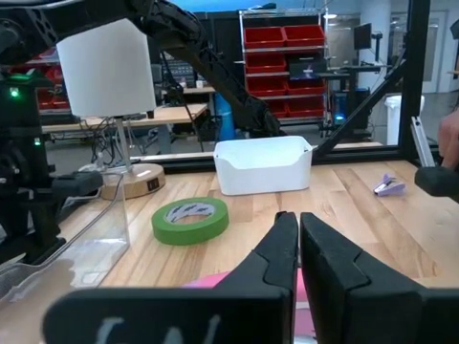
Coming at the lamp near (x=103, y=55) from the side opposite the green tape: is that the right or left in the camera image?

left

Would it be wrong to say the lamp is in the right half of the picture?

yes

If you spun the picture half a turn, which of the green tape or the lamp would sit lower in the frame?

the lamp

